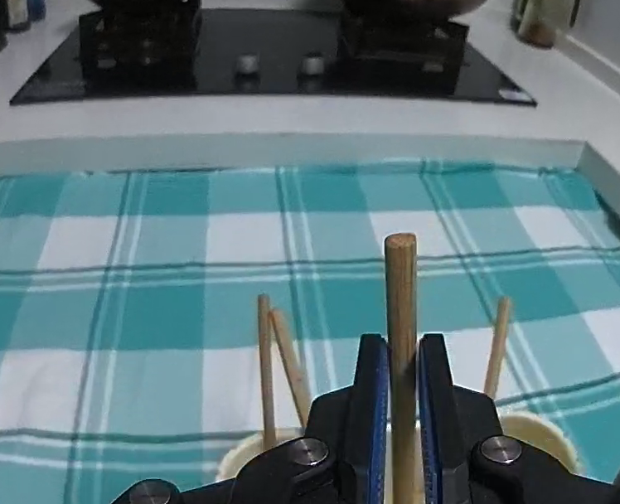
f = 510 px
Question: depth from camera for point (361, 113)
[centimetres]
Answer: About 60.8 centimeters.

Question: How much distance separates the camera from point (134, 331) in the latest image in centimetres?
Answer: About 40.1 centimeters.

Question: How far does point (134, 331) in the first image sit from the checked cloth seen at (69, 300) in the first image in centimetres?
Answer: About 7.6 centimeters.

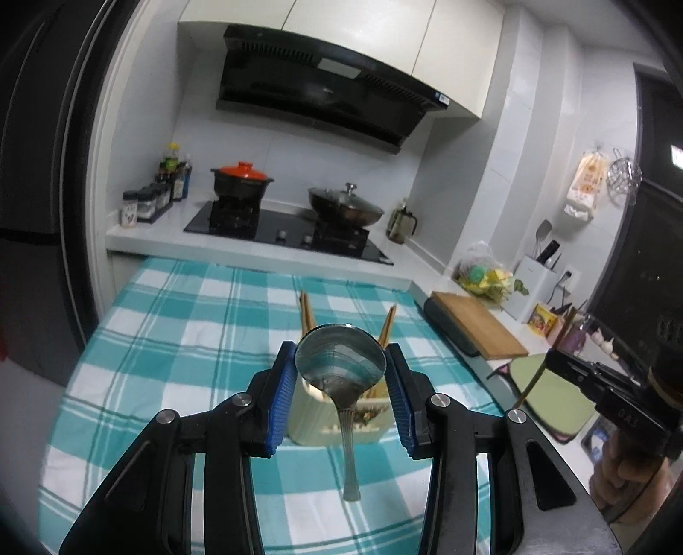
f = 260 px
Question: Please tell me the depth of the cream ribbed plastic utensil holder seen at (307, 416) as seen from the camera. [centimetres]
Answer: About 29.4 centimeters.

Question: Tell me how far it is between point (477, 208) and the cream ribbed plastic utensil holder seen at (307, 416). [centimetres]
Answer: About 99.3 centimeters.

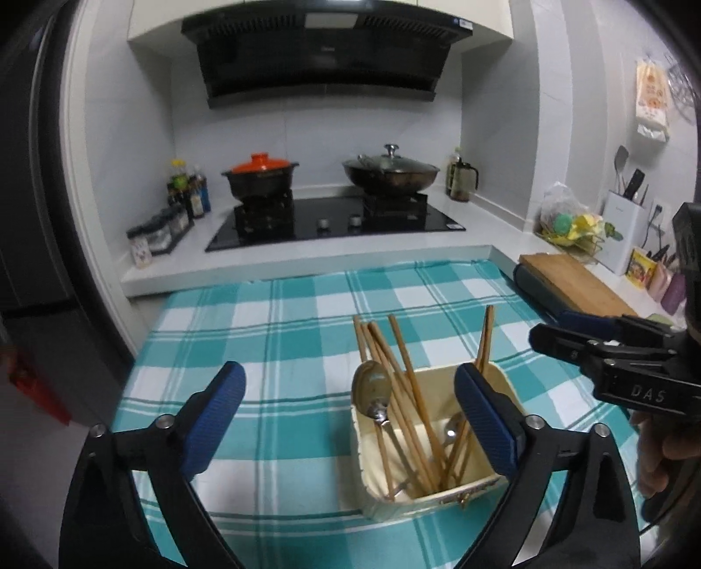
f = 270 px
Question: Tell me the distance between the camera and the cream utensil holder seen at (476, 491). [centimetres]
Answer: About 16.2 centimeters.

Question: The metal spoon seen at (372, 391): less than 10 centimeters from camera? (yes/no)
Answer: No.

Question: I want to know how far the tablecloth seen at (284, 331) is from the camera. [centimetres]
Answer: About 47.5 centimeters.

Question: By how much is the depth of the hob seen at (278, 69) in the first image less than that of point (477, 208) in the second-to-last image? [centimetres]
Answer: 25.4 centimeters.

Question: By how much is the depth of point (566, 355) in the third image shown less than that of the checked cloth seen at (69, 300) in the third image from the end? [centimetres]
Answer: 30.6 centimeters.

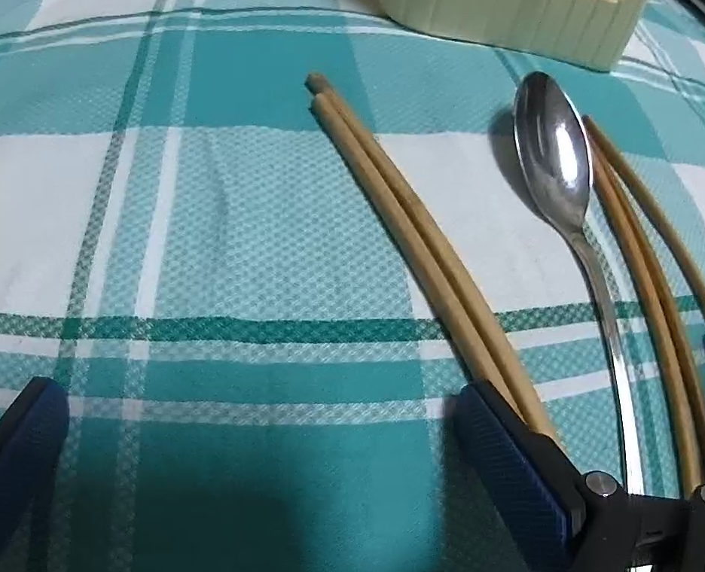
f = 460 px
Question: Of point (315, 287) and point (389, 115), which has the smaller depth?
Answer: Point (315, 287).

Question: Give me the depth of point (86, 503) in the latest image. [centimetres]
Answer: About 8.9 centimeters.

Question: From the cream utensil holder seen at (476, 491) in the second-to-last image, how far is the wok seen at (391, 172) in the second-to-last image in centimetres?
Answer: About 72.9 centimeters.

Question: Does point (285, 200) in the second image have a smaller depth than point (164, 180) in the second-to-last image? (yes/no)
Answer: No.

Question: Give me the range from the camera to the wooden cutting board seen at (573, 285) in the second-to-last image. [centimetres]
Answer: About 45.1 centimeters.

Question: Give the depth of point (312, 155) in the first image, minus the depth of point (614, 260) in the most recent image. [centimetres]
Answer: 42.7 centimeters.

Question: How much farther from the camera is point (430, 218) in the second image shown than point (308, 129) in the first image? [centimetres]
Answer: 60.9 centimeters.

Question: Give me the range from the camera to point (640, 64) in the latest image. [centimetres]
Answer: About 25.1 centimeters.

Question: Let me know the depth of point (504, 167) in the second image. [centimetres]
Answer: About 87.2 centimeters.

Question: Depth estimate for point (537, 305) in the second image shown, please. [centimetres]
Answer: About 83.2 centimeters.

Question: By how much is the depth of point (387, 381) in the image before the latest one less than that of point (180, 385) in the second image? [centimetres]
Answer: 13.6 centimeters.

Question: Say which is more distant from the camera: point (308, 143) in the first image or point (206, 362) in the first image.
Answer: Point (308, 143) in the first image.

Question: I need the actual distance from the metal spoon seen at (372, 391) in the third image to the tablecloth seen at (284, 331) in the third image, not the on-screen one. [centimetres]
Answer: About 30.6 centimeters.

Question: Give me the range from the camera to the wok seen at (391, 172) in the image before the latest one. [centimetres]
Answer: About 69.5 centimeters.

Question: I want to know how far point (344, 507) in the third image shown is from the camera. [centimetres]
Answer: About 22.9 centimeters.

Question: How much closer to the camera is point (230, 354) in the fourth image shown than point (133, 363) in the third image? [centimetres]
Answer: 47.8 centimeters.

